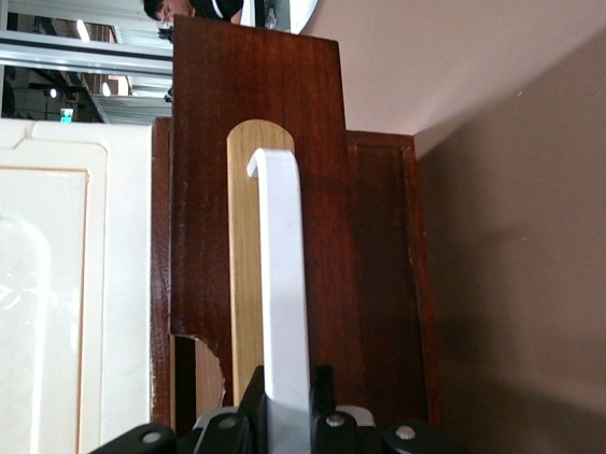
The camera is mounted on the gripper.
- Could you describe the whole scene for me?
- A dark reddish-brown wooden panel with a light wood strip stands in the middle, with a long white bent bar in front of it and black gripper parts at the bottom. A cream-white panel is on the left and a plain brownish wall is on the right. Part of a person in dark clothing shows at the top edge.
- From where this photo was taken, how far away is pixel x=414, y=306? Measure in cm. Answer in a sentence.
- It's about 32.2 cm away.
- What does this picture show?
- It shows a white bent bar above a black gripper, in front of a dark wooden panel with a rounded light wood strip on it.
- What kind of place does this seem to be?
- Indoors, beside wooden panels and a wall
